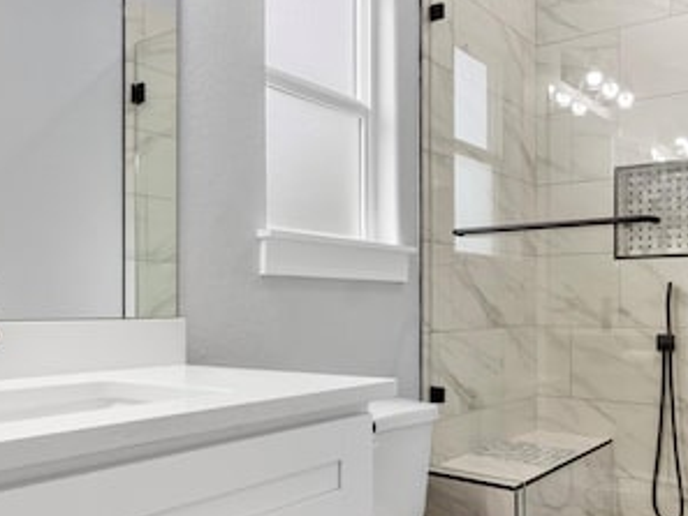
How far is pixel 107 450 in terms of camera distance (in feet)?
2.56

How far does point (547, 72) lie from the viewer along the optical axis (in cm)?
250

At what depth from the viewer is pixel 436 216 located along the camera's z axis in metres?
2.39

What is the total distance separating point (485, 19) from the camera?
99.4 inches

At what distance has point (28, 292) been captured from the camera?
130 cm

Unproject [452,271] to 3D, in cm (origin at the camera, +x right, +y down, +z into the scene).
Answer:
(35, 5, 241)

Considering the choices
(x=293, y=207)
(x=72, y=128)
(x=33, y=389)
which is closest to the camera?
(x=33, y=389)

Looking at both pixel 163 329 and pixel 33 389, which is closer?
pixel 33 389

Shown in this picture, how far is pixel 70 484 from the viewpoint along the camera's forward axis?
74 centimetres

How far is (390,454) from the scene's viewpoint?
5.77 feet

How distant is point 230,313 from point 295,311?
0.72 ft

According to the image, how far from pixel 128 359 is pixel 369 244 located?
822 mm

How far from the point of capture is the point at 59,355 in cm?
132

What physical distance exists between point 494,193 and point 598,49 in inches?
22.9

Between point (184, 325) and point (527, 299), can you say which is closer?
point (184, 325)

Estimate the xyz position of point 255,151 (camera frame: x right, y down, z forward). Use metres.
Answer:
(-0.20, -0.24, 1.74)

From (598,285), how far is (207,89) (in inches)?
55.9

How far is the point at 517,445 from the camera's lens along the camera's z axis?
2.41 metres

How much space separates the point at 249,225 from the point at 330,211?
0.44 meters

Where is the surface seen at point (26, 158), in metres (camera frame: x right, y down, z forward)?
(-0.54, -0.17, 1.32)

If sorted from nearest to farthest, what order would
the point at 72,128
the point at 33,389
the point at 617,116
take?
the point at 33,389
the point at 72,128
the point at 617,116

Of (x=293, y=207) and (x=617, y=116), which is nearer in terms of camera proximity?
(x=293, y=207)

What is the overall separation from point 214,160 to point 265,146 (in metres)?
0.18
